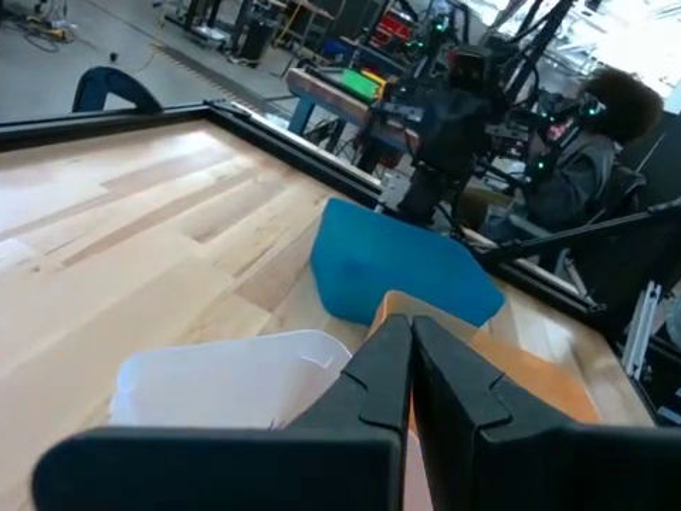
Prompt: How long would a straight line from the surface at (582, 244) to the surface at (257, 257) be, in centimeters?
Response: around 50.3 centimeters

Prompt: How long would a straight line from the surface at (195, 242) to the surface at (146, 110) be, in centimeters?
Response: around 27.0 centimeters

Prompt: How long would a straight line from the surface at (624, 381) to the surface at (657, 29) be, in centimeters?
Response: around 476.6 centimeters

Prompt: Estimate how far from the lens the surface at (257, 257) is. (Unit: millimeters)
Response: around 454 millimeters

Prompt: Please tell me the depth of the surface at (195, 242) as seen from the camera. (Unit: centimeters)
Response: around 43.1 centimeters

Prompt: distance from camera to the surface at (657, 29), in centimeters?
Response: around 397.5 centimeters

